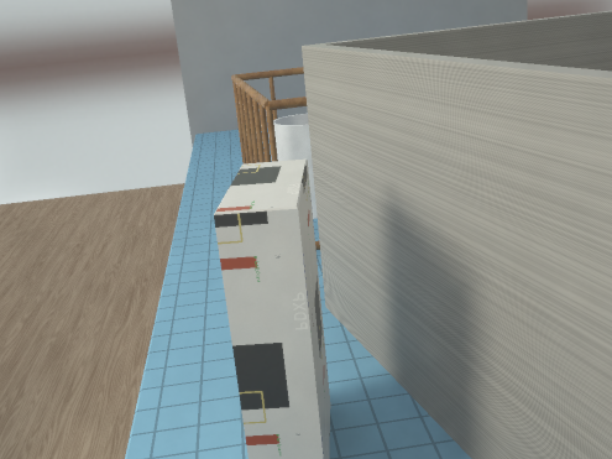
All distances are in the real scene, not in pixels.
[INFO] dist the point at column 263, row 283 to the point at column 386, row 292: 157 mm.
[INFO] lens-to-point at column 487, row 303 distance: 344 mm.
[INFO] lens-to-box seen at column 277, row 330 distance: 336 mm.
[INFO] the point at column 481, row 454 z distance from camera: 380 mm.
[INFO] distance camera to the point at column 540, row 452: 323 mm.
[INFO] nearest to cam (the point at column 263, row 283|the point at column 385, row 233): The point at column 263, row 283.
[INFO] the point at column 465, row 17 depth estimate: 1470 mm.
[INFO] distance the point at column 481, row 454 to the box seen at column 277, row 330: 141 mm.
